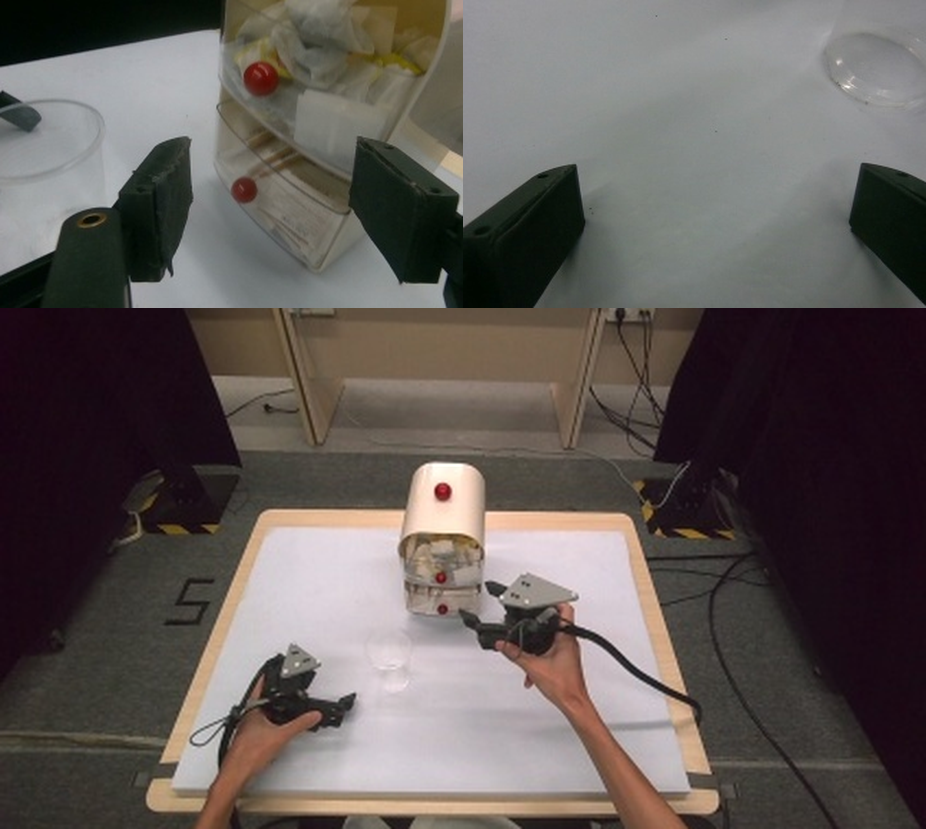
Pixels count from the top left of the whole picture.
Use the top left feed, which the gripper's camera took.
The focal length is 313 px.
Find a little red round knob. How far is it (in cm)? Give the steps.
Pixel: (244, 190)
Edge pixels: (231, 190), (257, 190)
Size in pixels = 257 − 231 = 26 px
Actual size ≈ 1.7 cm
Depth = focal length × actual size ÷ size in pixels = 313 × 1.7 ÷ 26 = 20.5 cm
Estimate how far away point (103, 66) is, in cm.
42.2
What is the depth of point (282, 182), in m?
0.198
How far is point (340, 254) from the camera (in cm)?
21.5
